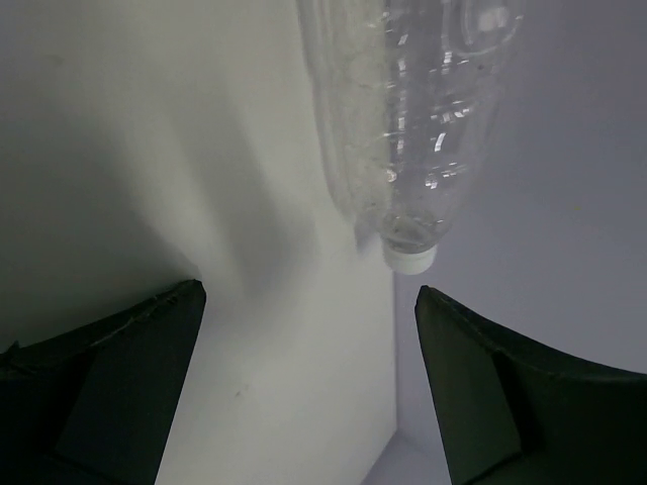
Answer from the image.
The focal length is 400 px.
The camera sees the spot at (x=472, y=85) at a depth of 16.1 cm.
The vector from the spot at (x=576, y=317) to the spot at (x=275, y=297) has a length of 16.9 cm.
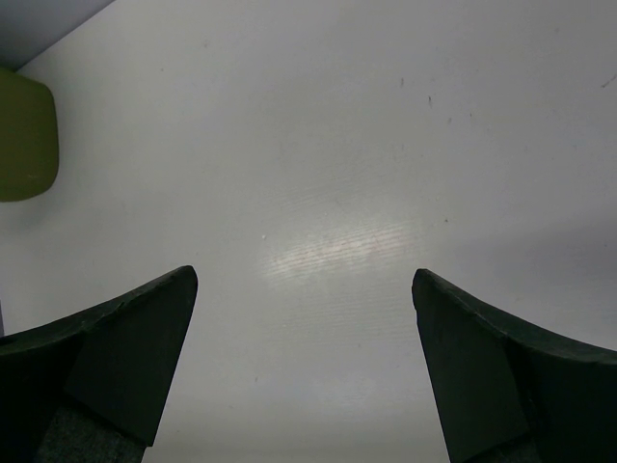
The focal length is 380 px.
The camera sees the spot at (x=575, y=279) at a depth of 32.7 cm.
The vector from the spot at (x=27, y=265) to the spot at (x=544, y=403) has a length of 82.6 cm.
